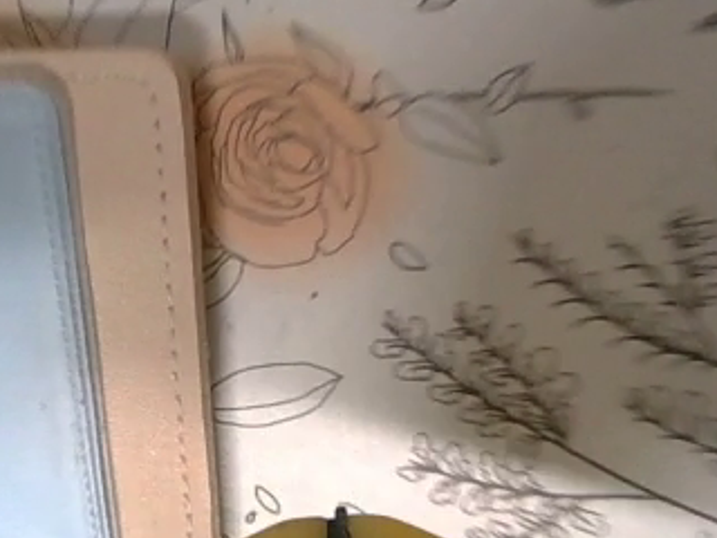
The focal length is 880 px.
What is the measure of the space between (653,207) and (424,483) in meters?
0.04

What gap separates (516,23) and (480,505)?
58 mm

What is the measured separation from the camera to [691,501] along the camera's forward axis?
103 mm

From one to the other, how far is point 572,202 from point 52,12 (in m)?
0.07

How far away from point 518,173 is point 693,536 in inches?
1.84

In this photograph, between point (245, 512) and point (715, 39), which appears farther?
point (245, 512)

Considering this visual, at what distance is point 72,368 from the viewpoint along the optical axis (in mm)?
114

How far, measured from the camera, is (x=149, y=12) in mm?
105

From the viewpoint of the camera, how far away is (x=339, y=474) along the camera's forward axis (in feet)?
0.38

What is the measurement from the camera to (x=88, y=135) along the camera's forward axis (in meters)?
0.10

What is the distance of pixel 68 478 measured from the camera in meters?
0.12

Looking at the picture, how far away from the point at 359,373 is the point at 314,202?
22mm

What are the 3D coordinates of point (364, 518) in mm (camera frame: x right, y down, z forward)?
(0, 25, 89)

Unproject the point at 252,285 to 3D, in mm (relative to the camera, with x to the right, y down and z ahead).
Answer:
(-14, 2, 111)

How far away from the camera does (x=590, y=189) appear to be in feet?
0.32

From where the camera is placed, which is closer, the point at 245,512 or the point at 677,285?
the point at 677,285

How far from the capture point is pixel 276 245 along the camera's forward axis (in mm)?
109

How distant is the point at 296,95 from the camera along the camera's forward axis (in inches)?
4.04

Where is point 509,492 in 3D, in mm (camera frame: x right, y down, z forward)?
(18, 27, 109)
